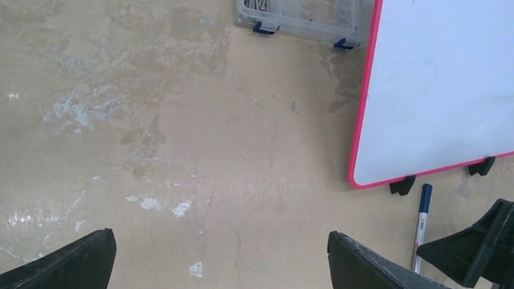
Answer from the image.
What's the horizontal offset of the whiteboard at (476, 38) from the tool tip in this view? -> 279 millimeters to the right
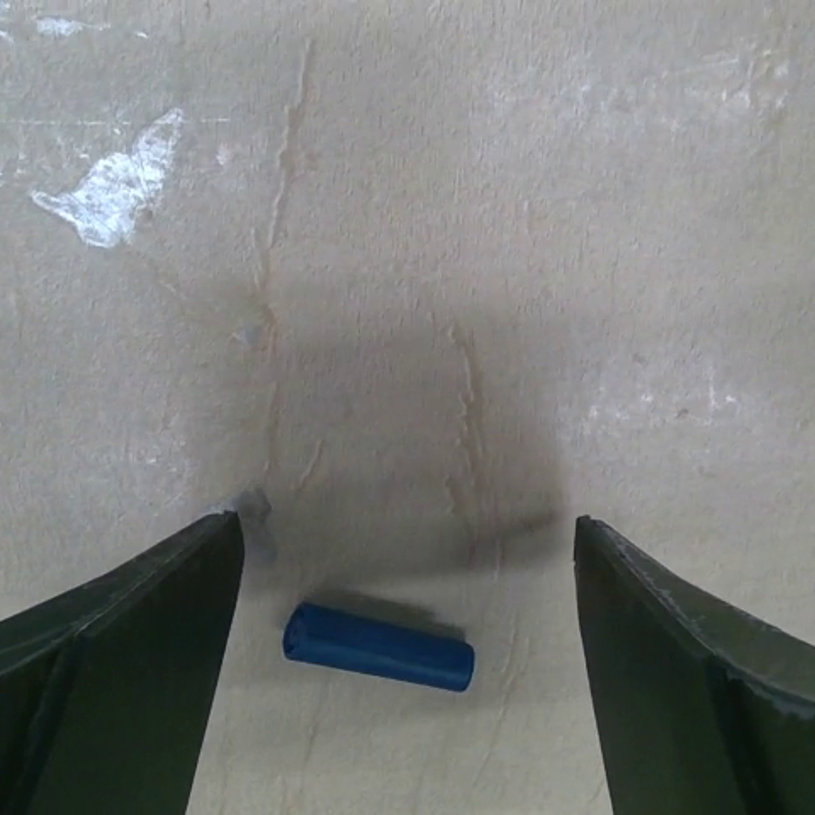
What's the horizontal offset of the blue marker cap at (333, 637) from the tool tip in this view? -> 16 millimeters to the left
